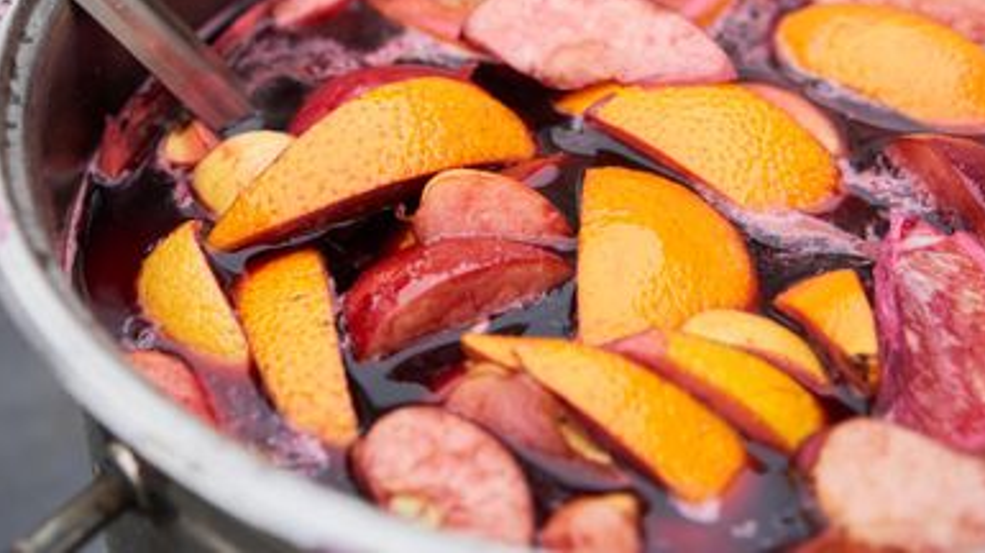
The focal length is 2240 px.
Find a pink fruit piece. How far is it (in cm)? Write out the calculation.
Pixel: (592, 37)
Edges: (469, 19), (730, 60)
Apparent span = √((730 − 469)² + (60 − 19)²) = 264 px
Real span ≈ 6.2 cm
Depth = focal length × real span ÷ apparent span = 2240 × 6.2 ÷ 264 = 52.6 cm
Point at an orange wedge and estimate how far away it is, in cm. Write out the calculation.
Pixel: (372, 157)
Edges: (211, 234), (500, 103)
Apparent span = √((500 − 211)² + (234 − 103)²) = 317 px
Real span ≈ 6.9 cm
Depth = focal length × real span ÷ apparent span = 2240 × 6.9 ÷ 317 = 48.8 cm
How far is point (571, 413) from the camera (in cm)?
44.5
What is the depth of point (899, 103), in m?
0.519
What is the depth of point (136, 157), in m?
0.535
